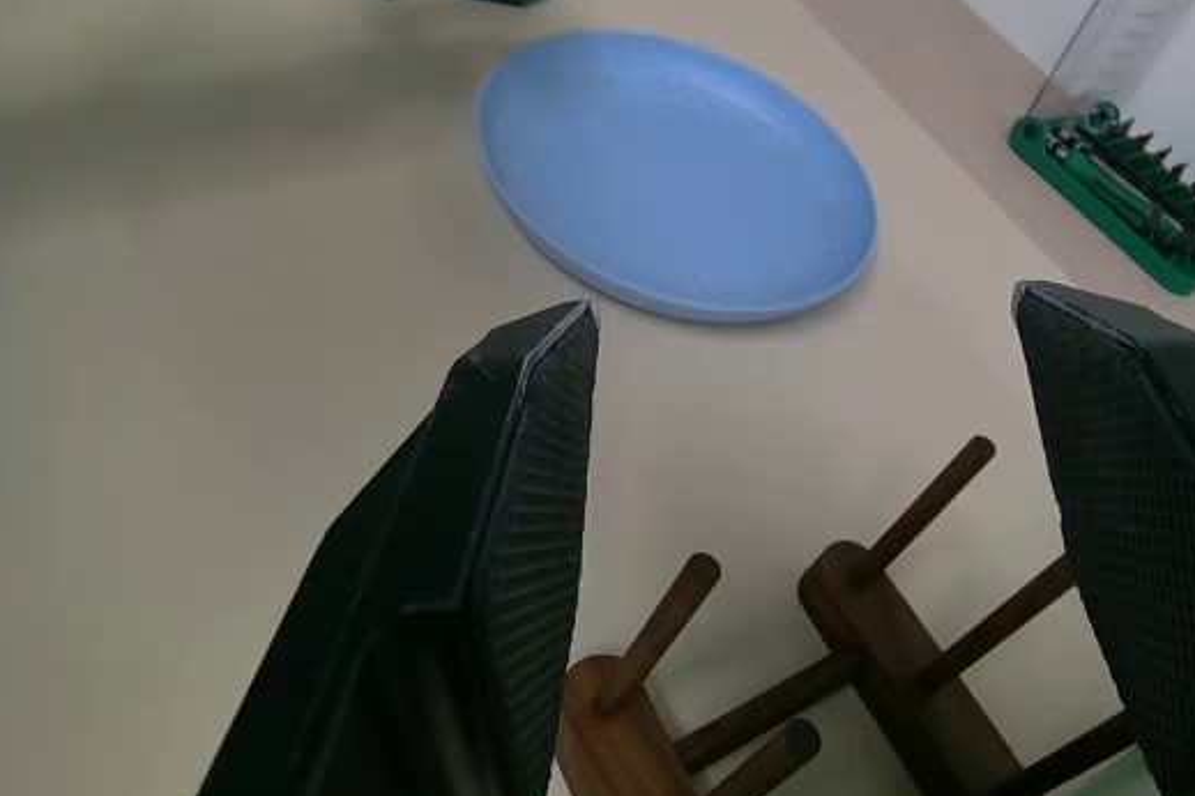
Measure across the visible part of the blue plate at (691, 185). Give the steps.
Actual size ~ 20.2 cm
Opposite edges: (477, 105), (872, 253)
Apparent size = sqrt((872 - 477)**2 + (253 - 105)**2) = 422 px
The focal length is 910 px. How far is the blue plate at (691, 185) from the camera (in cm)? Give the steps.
Depth = focal length * actual size / apparent size = 910 * 20.2 / 422 = 43.6 cm
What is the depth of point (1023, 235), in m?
0.545
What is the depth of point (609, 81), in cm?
48.9
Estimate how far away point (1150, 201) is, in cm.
58.7
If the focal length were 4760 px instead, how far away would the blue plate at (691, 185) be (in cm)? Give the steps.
Depth = focal length * actual size / apparent size = 4760 * 20.2 / 422 = 227.8 cm
